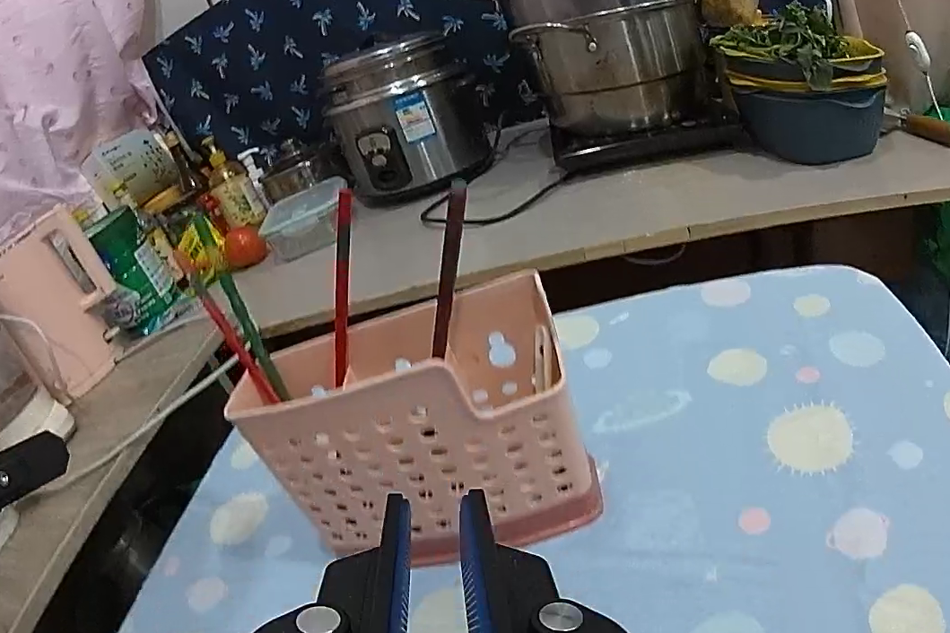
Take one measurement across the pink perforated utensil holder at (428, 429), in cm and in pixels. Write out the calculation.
True span ≈ 15.7 cm
Edges: (374, 319), (449, 558)
Apparent span = √((449 − 374)² + (558 − 319)²) = 250 px
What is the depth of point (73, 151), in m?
0.914
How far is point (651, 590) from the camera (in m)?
0.270
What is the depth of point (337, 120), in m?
0.824
